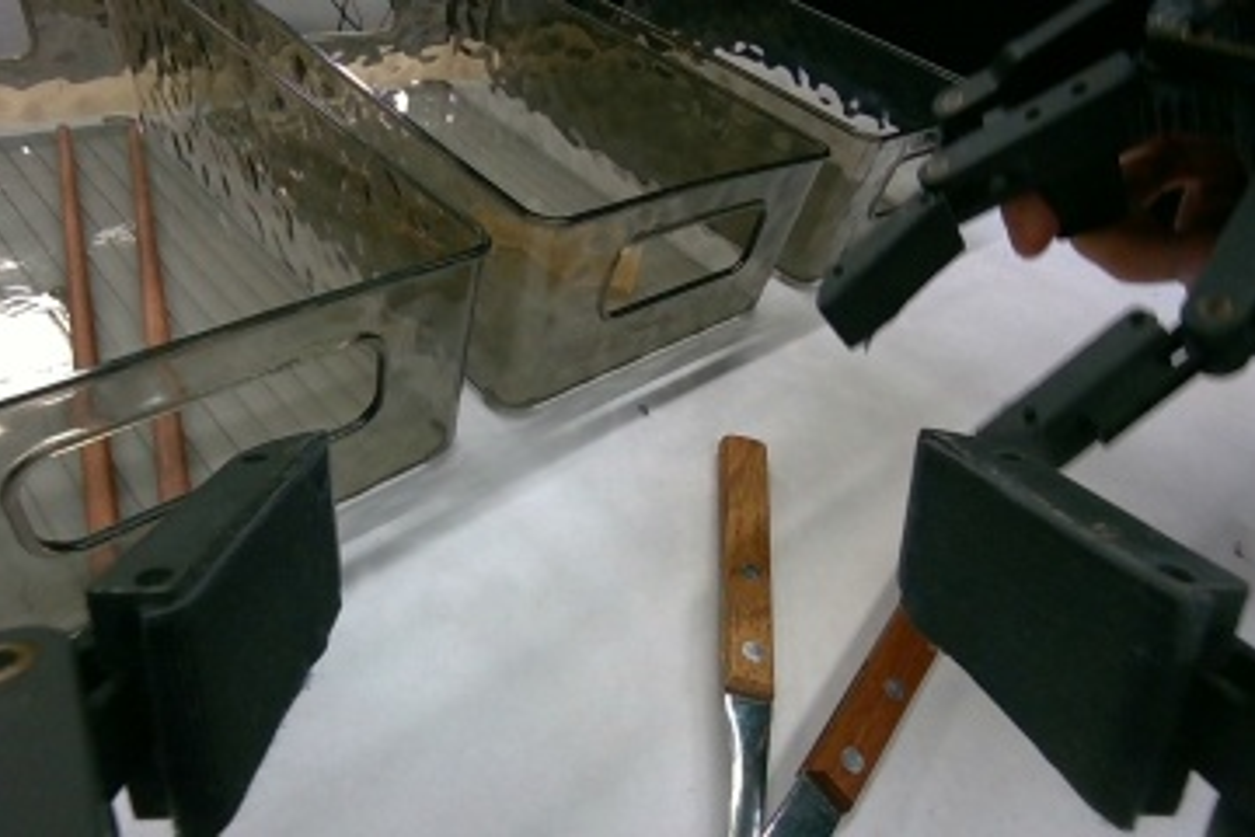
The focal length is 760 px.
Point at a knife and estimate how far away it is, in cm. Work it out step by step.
Position in the image: (834, 772)
Edges: (832, 721), (882, 751)
Apparent span = √((882 - 832)² + (751 - 721)²) = 58 px
Physical span ≈ 1.4 cm
Distance = focal length · physical span / apparent span = 760 · 1.4 / 58 = 18.3 cm
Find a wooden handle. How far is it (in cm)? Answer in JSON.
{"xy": [744, 451], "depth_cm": 25.7}
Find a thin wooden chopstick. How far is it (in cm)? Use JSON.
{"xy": [81, 305], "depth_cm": 24.8}
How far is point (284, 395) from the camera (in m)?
0.245
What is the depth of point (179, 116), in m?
0.318
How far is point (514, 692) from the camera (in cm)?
19.0
